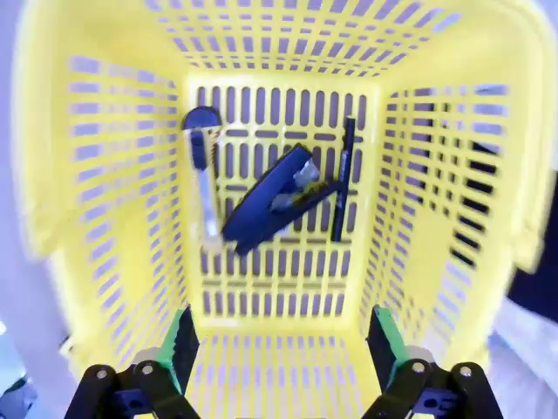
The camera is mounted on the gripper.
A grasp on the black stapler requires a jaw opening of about 4.9 cm.
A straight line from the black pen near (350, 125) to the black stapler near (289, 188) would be 8.3 cm long.
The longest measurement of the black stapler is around 10.7 cm.
